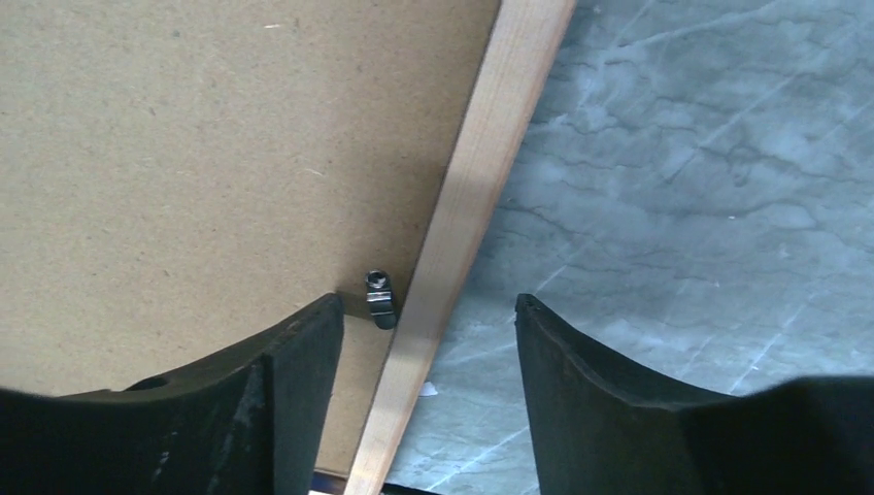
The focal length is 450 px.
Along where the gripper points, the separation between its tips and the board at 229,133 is 0.023 meters.
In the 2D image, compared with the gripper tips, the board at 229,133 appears higher.
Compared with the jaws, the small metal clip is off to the left.
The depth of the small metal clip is 0.151 meters.
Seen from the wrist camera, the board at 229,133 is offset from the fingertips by 0.055 meters left.
